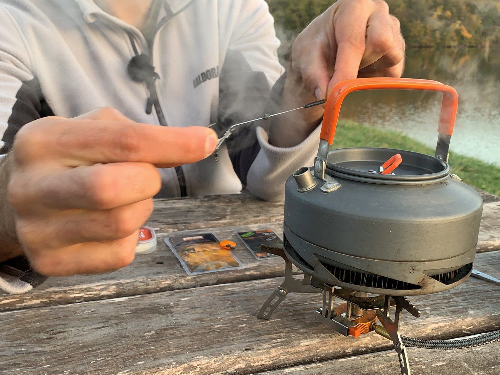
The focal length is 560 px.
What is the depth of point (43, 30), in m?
0.80
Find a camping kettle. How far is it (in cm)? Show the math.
Position in the image: (383, 208)
Edges: (325, 108), (441, 290)
Apparent size = √((441 − 325)² + (290 − 108)²) = 216 px
Physical size ≈ 15.4 cm
Distance from the camera = focal length × physical size / apparent size = 560 × 15.4 / 216 = 39.9 cm
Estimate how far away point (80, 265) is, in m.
0.42
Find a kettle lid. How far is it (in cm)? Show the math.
Position in the image: (377, 157)
Edges: (327, 161), (449, 170)
Apparent size = √((449 − 327)² + (170 − 161)²) = 122 px
Physical size ≈ 10.3 cm
Distance from the camera = focal length × physical size / apparent size = 560 × 10.3 / 122 = 47.3 cm
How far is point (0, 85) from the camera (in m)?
0.73
